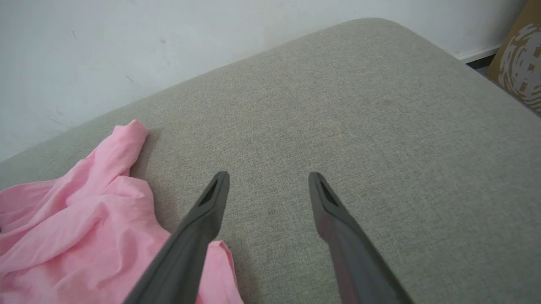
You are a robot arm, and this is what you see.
Operator: Give the depth of the garment at (76, 228) relative to the camera. Measure in inches. Return JSON.
Robot: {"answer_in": 7.9}
Operator: The spot at pixel (272, 241) — depth? Measure in inches. Return JSON.
Robot: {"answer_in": 7.1}
Operator: Does the gap between the lens and the spot at pixel (337, 177) exceed 3.4 inches? Return JSON.
Robot: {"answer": true}
Operator: What distance is the spot at pixel (132, 201) from the camera at? Measure in inches. Return JSON.
Robot: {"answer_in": 8.0}
Operator: Distance of the spot at pixel (307, 133) from the lens? Measure in inches. Return JSON.
Robot: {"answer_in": 9.2}
